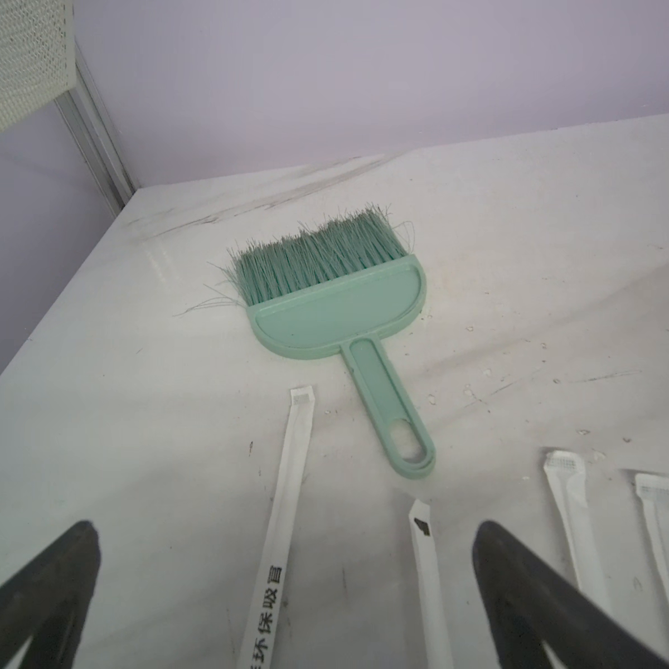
* **the brush at 335,301 depth:** 0.25 m
* **the brush at 335,301 left-right relation to gripper:** right
